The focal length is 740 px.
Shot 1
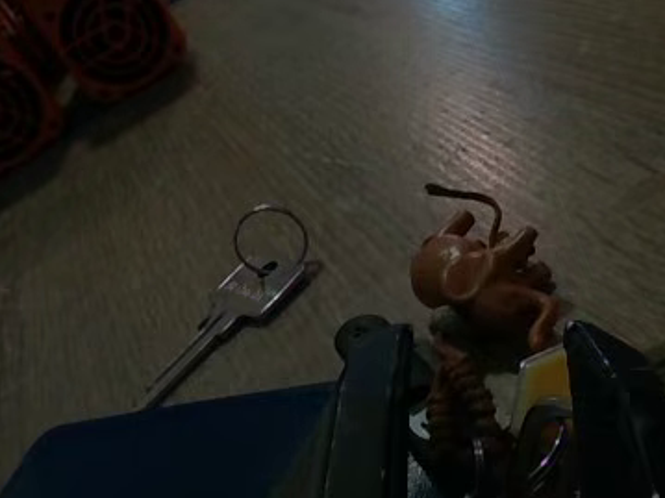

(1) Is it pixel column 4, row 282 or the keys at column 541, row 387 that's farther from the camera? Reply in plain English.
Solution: Comparing the keys at column 541, row 387 and pixel column 4, row 282, the more distant object is pixel column 4, row 282.
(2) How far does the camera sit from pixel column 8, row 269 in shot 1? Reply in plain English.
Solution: Relative to the camera, pixel column 8, row 269 in shot 1 sits at a depth of 12.5 inches.
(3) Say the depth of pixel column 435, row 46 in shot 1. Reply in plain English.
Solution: The depth at pixel column 435, row 46 in shot 1 is 11.4 inches.
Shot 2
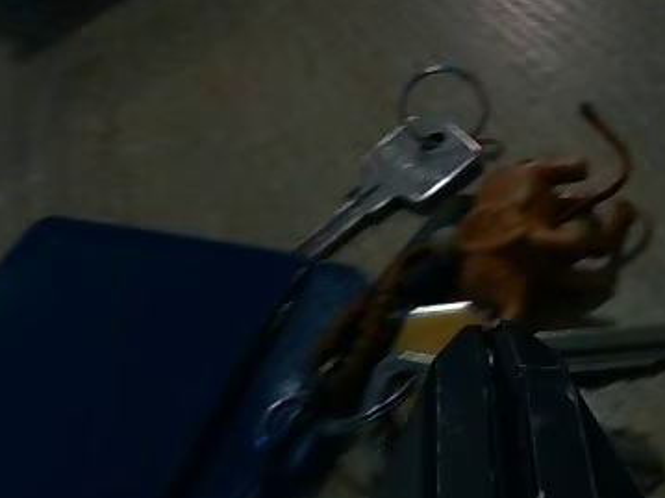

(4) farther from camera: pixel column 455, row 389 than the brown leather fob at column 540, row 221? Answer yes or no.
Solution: No
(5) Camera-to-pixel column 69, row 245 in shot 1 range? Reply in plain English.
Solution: The distance between the lens and pixel column 69, row 245 in shot 1 is 12.1 inches.
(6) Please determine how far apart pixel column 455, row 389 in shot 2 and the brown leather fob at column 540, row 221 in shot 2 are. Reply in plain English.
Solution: Going straight from pixel column 455, row 389 in shot 2 to the brown leather fob at column 540, row 221 in shot 2 covers 1.9 inches.
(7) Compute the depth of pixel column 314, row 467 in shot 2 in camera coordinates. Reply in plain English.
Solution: The estimated depth of pixel column 314, row 467 in shot 2 from the camera is 4.9 inches.
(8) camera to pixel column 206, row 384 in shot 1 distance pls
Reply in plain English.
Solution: The distance from the camera to pixel column 206, row 384 in shot 1 is 7.5 inches.
